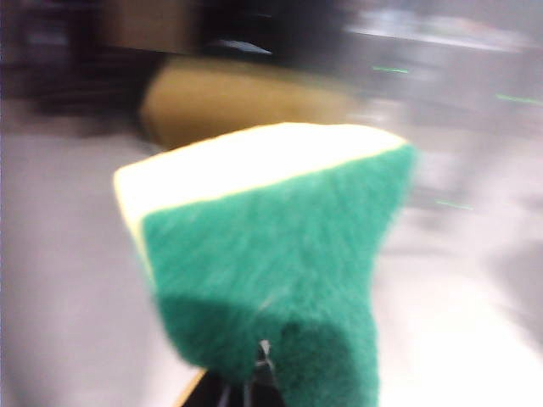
What's the range from the camera to point x=102, y=209? I need it in centimetres.
89.4 centimeters.
What's the range from the camera to point x=96, y=376? I need it in centimetres.
57.9 centimeters.
What's the range from the camera to point x=462, y=382? I need it in centimetres.
67.5 centimeters.
What's the range from the camera to point x=109, y=219? I need it in centimetres.
87.3 centimeters.
What's the range from the camera to point x=452, y=236? I need it in centimetres.
102.1 centimeters.
What's the range from the camera to point x=458, y=341? I need it in centimetres.
75.0 centimeters.
